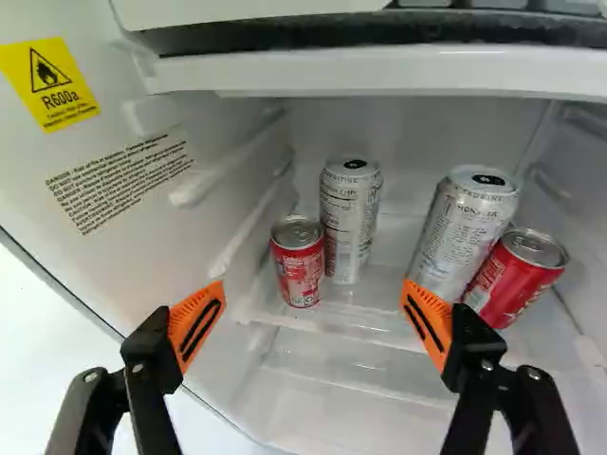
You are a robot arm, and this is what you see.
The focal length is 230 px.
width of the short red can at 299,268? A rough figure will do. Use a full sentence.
The breadth of the short red can at 299,268 is about 51 mm.
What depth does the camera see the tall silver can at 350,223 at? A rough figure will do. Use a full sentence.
The camera is separated from the tall silver can at 350,223 by 236 mm.
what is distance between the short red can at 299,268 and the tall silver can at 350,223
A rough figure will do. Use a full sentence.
The vector from the short red can at 299,268 to the tall silver can at 350,223 has a length of 71 mm.
